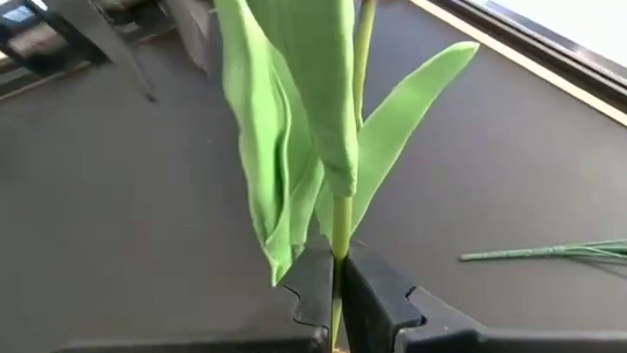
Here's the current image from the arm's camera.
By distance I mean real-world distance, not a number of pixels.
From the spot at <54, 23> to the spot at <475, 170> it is 38 centimeters.
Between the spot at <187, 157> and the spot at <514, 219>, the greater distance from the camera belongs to the spot at <187, 157>.
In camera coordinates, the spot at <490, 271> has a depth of 33 centimeters.
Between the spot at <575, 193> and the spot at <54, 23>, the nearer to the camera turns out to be the spot at <54, 23>.
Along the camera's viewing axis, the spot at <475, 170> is 40 centimeters out.
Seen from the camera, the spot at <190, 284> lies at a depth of 36 centimeters.
